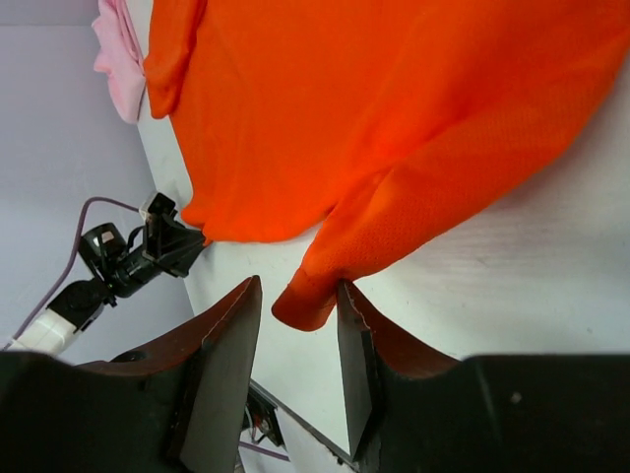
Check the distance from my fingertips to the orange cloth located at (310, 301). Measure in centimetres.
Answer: 0.9 cm
